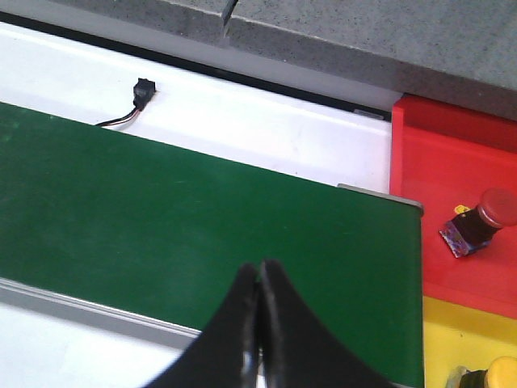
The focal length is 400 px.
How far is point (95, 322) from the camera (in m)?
0.311
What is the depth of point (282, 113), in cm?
49.1
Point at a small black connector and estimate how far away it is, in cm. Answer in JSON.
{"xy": [144, 89], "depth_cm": 47.0}
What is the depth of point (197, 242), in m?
0.305
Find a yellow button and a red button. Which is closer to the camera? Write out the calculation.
Yellow button: pixel (499, 368), depth ~ 27.5 cm
Red button: pixel (498, 205), depth ~ 35.3 cm
Depths: 27.5 < 35.3
Closer to the camera: yellow button
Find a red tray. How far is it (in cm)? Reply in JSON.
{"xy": [453, 153], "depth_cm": 48.8}
